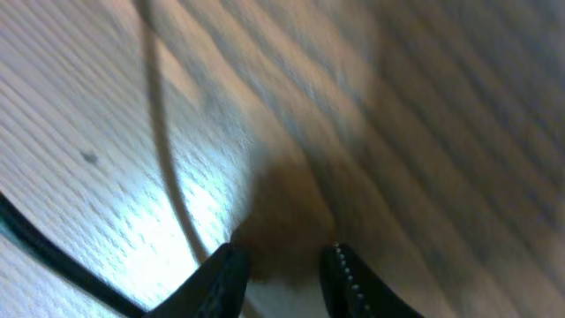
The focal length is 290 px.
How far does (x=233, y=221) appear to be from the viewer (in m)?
0.097

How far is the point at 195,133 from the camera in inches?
3.74

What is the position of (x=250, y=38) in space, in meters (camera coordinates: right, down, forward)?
(-0.011, -0.039, 0.092)

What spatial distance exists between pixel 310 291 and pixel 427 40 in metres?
0.092

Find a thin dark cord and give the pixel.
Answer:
(169, 177)

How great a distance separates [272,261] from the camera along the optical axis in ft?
0.323

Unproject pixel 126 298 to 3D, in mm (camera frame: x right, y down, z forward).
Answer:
(-56, 49, 100)

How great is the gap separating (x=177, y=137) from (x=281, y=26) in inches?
1.94

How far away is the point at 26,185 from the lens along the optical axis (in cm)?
9.8

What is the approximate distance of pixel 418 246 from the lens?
9.7cm

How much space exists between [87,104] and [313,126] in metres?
0.076

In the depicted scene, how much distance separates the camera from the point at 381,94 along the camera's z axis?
0.093m

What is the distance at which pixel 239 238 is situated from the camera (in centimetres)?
9.8

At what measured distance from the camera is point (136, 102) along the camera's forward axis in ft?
0.310

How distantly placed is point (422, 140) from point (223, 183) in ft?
0.220
